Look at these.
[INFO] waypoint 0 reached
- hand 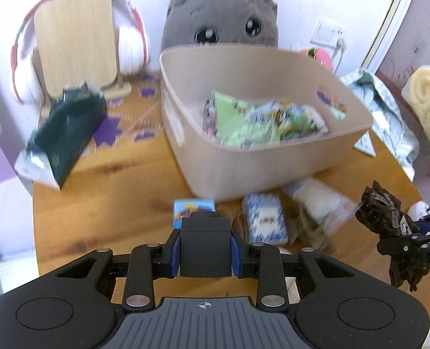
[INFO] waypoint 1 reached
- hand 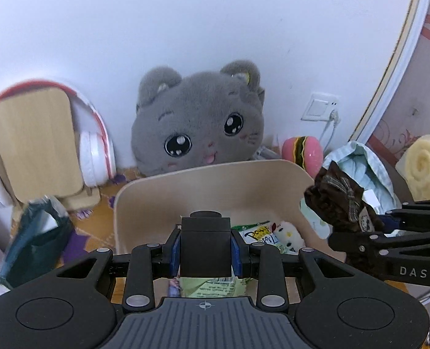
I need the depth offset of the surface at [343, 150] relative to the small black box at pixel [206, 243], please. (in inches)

22.4

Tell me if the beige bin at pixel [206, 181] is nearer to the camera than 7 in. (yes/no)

No

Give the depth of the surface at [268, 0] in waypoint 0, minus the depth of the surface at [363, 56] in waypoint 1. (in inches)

-5.9

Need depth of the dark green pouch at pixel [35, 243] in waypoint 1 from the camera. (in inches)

9.2

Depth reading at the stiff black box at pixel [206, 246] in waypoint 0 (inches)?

4.8

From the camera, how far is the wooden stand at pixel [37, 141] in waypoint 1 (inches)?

10.7

